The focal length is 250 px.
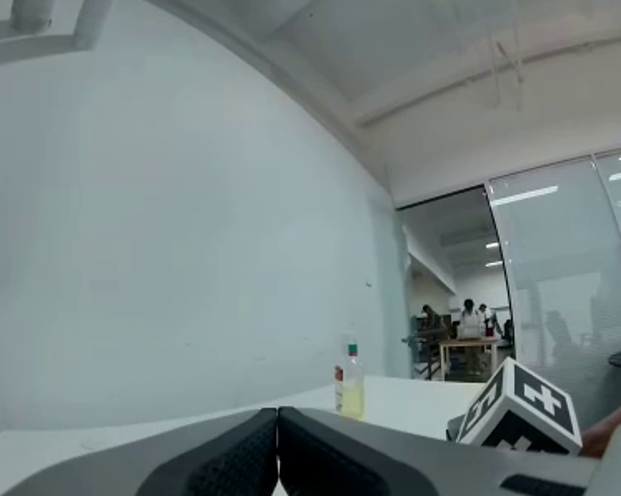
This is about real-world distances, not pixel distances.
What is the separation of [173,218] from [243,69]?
96.2 centimetres

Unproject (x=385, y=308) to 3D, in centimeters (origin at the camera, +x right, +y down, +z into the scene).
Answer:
(54.5, 42.5, 175.4)

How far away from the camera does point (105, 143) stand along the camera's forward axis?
56.5 cm

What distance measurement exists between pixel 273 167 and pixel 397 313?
4.803ft

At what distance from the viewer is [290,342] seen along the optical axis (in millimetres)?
943

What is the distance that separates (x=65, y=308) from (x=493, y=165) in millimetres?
2969

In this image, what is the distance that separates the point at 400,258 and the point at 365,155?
1.175 meters

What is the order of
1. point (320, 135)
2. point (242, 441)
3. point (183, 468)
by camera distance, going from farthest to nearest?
point (320, 135) > point (242, 441) > point (183, 468)

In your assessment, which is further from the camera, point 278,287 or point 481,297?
point 481,297

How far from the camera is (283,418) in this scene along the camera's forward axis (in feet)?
0.285

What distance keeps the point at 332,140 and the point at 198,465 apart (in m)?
1.868

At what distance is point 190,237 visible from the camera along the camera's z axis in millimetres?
720

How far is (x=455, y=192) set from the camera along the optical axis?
228.2cm

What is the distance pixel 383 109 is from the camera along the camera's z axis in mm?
2638

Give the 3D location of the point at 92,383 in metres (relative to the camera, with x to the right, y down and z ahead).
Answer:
(-0.501, 0.299, 0.396)

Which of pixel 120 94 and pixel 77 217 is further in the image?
pixel 120 94

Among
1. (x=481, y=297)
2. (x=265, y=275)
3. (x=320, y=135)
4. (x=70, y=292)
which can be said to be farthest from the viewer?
(x=481, y=297)

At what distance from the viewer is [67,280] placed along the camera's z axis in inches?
16.62

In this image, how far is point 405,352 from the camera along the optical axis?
192.7cm

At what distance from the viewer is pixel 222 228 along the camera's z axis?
0.822 m

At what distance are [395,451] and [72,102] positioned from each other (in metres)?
0.956

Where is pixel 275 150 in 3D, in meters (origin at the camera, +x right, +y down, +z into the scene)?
(-0.157, -0.465, 1.172)

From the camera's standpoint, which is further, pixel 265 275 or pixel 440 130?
pixel 440 130
